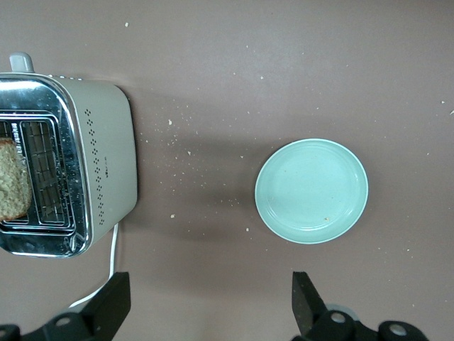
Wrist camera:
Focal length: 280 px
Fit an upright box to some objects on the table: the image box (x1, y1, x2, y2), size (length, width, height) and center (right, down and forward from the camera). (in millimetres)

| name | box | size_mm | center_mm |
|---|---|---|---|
| turquoise plate | [255, 139, 368, 244] | [195, 194, 16] | [153, 41, 504] |

